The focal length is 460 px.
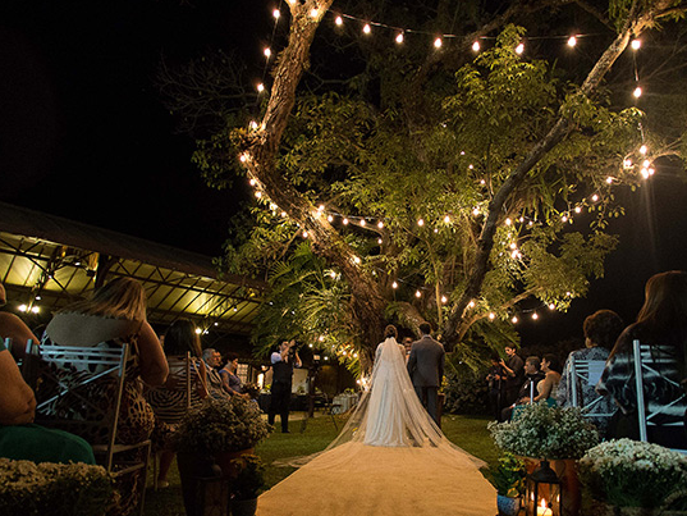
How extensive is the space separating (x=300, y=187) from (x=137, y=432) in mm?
7938

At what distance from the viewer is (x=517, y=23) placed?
27.9ft

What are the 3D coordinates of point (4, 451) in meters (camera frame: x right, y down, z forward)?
(-1.12, 0.66, 1.62)

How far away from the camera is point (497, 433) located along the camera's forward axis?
2.59 meters

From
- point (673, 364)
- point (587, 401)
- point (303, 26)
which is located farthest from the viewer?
point (303, 26)

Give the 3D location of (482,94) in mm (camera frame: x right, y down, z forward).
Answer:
(2108, -2373, 6925)

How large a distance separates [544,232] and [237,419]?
8576mm

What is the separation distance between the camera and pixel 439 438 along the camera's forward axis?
5.90m

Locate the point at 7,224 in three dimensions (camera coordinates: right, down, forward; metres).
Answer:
(-7.48, -0.63, 11.65)

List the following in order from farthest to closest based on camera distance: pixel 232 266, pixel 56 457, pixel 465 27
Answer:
1. pixel 232 266
2. pixel 465 27
3. pixel 56 457

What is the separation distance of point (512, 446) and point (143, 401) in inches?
88.5

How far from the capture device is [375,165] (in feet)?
29.3

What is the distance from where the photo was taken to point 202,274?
50.6 ft

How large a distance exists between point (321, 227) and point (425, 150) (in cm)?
244

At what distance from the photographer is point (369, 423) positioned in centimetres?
611

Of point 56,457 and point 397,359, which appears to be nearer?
point 56,457

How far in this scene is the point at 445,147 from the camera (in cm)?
792

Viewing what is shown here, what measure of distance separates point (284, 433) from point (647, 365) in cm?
712

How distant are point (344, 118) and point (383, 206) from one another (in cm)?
192

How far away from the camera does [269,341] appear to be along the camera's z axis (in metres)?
11.5

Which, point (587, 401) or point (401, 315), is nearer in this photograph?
point (587, 401)

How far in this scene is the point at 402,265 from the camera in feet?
31.7

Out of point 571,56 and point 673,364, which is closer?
point 673,364
